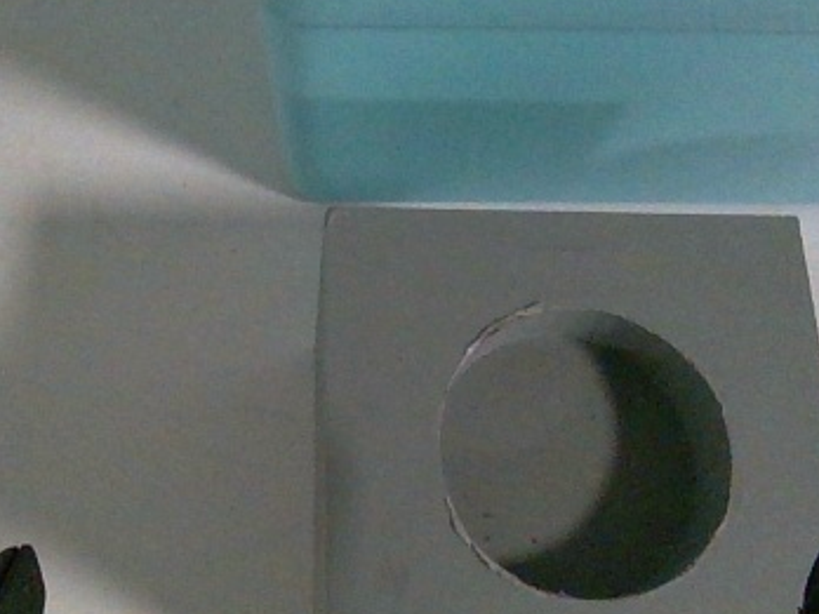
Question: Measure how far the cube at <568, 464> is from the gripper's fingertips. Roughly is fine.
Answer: 0.08 metres

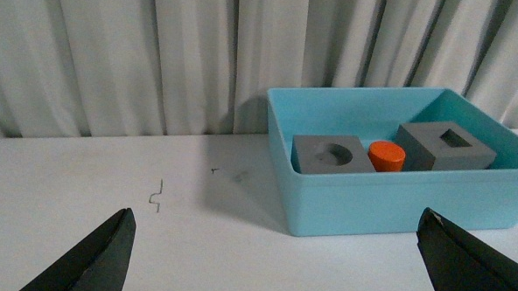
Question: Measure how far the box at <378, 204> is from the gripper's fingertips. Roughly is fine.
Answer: 0.34 metres

